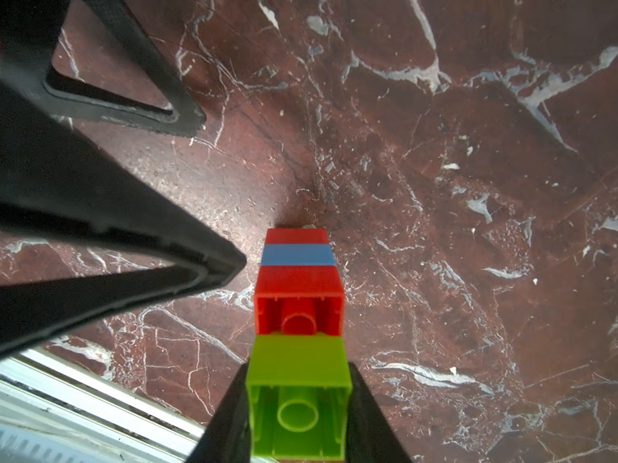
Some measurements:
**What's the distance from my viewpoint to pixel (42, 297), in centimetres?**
5.9 cm

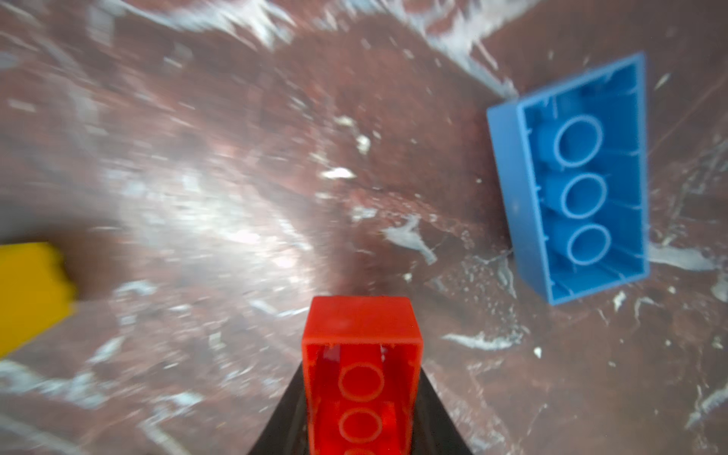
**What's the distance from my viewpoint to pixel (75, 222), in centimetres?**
10.7 cm

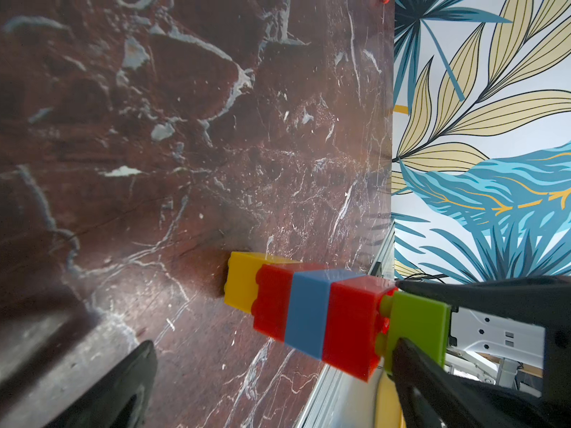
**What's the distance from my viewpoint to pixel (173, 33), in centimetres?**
11.9 cm

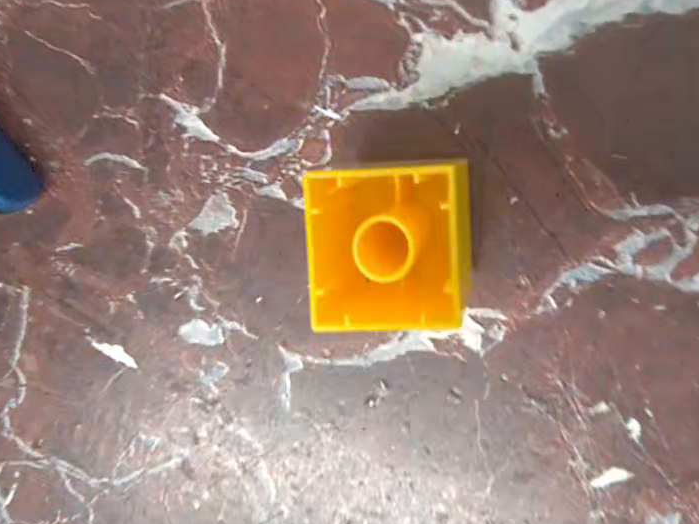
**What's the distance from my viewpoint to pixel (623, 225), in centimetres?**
16.8 cm

